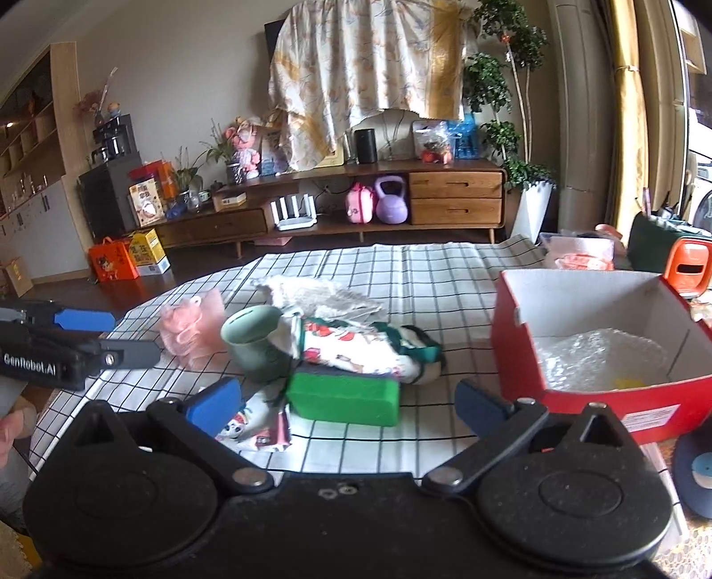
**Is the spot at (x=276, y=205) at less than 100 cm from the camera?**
No

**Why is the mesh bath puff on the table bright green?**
The mesh bath puff isn't green; it is pink.

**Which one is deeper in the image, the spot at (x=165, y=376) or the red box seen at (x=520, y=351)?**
spot at (x=165, y=376)

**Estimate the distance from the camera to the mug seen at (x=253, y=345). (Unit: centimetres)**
38.3

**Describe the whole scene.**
A black robotic gripper with blue pads reaches over a table in a cluttered living room, with part of another gripper at the left. The table holds an assortment of household items, including a cup and some fabric or packaged goods. Behind it are a long wooden cabinet, potted plants and a patterned cloth hanging on the wall.

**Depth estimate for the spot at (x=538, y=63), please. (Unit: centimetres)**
121.6

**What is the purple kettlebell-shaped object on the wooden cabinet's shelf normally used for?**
A kettlebell is normally used for strength and fitness exercises.

